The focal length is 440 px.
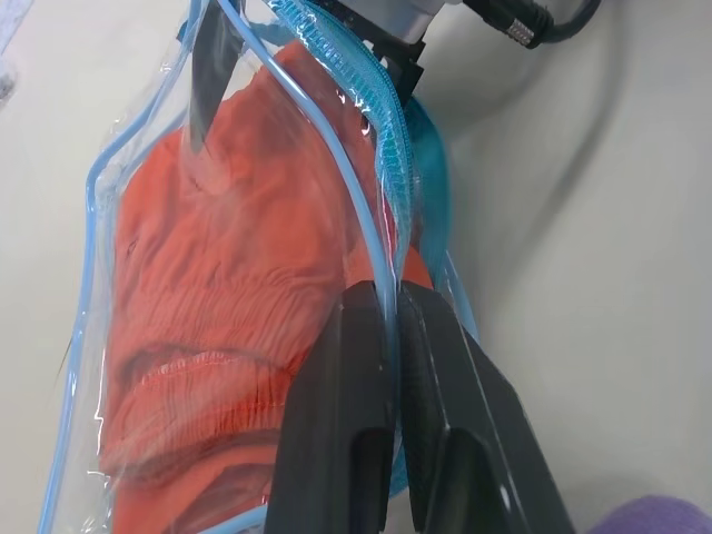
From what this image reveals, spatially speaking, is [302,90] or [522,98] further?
[522,98]

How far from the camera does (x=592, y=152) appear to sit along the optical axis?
175mm

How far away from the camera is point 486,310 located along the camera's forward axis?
0.166 m

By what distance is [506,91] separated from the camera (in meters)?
0.206

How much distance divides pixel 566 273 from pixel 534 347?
0.031 meters

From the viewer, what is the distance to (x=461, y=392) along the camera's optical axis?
6.3 cm

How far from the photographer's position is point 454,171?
0.201 metres

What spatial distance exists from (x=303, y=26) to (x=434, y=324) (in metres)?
0.094

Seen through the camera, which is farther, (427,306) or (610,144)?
(610,144)

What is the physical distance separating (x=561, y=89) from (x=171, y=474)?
20.9cm

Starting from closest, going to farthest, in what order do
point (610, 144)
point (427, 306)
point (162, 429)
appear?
point (427, 306), point (162, 429), point (610, 144)

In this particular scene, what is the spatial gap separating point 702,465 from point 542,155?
12.3 cm

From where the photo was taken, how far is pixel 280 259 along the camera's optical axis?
0.126 meters

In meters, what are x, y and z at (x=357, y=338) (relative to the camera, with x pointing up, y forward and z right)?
(-0.011, 0.069, 0.000)

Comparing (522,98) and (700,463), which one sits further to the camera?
(522,98)

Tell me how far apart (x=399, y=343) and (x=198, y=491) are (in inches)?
2.52

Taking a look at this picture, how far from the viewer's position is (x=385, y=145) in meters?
0.107

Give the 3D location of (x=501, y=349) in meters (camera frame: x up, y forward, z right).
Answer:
(-0.029, 0.158, 0.052)

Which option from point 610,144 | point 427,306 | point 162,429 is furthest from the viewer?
point 610,144

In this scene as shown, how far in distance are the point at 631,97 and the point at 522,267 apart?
0.281ft

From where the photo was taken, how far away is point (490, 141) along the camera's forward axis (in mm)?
199

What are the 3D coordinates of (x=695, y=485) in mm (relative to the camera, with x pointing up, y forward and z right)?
(-59, 117, 92)

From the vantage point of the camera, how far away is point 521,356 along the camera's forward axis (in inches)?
6.05
